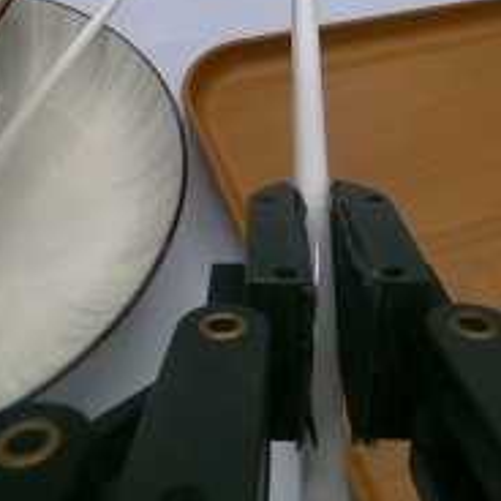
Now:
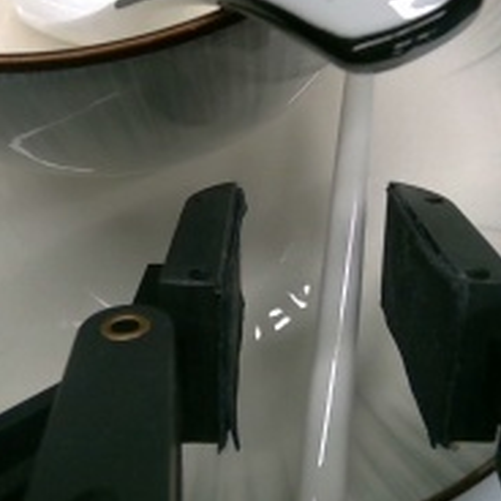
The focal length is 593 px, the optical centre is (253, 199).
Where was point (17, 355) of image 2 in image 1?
out of view
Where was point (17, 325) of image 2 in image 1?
out of view
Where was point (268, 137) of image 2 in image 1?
out of view
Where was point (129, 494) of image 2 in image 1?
on the gripper
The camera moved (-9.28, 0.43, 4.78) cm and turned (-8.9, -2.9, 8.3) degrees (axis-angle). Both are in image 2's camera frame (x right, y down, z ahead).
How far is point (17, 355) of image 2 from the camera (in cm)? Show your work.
In image 1: out of view, so can't triangulate
Depth by eye: about 12.0 cm
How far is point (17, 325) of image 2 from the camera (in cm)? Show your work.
In image 1: out of view, so can't triangulate
Depth by eye: about 12.4 cm
